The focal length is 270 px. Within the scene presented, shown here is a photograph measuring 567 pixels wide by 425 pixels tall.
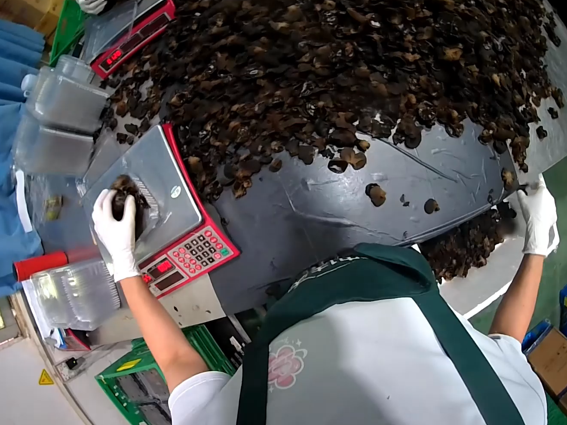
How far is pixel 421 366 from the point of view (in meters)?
0.182

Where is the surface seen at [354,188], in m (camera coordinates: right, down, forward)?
(0.136, -0.045, 0.493)

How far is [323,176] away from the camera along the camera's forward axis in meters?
0.503

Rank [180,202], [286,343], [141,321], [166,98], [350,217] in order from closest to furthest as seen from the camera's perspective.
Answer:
[286,343], [141,321], [180,202], [350,217], [166,98]

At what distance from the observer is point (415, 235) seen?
0.469m

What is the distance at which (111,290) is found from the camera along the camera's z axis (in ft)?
1.900

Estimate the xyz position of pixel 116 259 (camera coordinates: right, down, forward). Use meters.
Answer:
(-0.294, 0.084, 0.393)

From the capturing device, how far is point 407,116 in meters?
0.453

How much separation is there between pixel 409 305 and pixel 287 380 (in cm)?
14.2

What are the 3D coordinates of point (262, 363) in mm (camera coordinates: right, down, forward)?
(-22, 154, 238)

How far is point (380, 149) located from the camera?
48.2 cm

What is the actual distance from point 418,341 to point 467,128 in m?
0.456

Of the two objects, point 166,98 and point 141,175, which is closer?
point 141,175

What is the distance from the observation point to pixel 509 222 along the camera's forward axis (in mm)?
812

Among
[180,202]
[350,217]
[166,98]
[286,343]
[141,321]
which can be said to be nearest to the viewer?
[286,343]

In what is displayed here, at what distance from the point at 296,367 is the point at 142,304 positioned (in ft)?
0.982

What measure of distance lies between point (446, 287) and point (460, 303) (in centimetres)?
13.8

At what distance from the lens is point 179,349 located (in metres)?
0.375

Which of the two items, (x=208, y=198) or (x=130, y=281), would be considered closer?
(x=130, y=281)

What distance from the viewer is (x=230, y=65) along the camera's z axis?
503 mm

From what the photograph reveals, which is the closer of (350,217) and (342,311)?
(342,311)

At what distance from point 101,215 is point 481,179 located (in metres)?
0.745

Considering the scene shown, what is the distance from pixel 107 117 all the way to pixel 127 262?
46.1 cm
